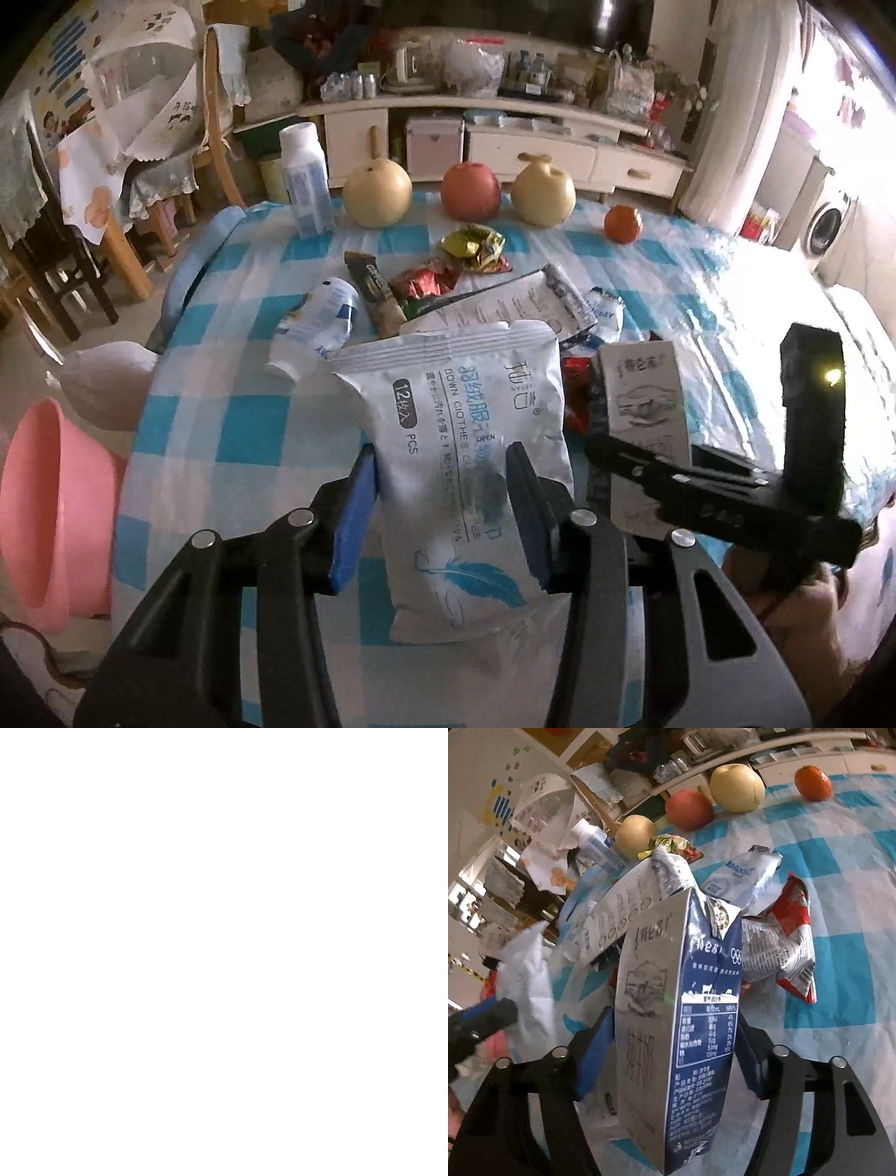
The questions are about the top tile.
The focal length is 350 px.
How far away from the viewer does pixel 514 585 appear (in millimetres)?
112

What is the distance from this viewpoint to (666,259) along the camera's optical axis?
1.205 feet

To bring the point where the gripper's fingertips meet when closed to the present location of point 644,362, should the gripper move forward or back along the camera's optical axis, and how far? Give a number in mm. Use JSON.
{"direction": "forward", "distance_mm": 48}

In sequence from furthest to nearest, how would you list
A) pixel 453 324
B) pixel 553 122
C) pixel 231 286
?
pixel 553 122, pixel 231 286, pixel 453 324

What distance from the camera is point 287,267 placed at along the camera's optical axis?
0.328 m

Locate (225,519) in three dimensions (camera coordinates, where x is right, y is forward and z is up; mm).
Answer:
(-144, 177, -102)

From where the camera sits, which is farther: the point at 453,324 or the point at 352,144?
the point at 352,144

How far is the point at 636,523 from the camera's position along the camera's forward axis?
0.150m

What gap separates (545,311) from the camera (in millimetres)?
227

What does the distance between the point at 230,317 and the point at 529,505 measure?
0.311m

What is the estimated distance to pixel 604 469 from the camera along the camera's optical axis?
6.36 inches

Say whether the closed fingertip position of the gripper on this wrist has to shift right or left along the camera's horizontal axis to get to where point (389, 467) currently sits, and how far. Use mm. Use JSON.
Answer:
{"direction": "left", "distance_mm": 18}

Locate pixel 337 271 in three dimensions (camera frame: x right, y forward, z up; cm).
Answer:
(-10.5, 32.3, 9.4)

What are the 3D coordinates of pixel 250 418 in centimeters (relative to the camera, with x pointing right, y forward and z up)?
(-14.3, 22.4, -3.9)

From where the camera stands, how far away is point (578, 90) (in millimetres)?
1049

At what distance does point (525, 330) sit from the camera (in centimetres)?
14.0

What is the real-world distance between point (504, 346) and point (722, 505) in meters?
0.115

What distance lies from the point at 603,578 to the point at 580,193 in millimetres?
1646

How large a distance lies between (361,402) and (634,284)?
1.115 feet

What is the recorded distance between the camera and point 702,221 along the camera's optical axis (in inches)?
49.97

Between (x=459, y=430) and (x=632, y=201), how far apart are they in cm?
175.4

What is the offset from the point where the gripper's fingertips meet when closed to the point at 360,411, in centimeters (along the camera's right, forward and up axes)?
(-2.8, -1.4, 1.9)

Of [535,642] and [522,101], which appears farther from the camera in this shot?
[522,101]

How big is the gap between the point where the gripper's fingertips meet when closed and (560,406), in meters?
0.052

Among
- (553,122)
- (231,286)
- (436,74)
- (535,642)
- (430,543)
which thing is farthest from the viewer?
(553,122)

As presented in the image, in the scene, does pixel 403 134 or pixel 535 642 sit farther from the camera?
pixel 403 134

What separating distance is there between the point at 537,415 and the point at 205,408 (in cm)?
24.6
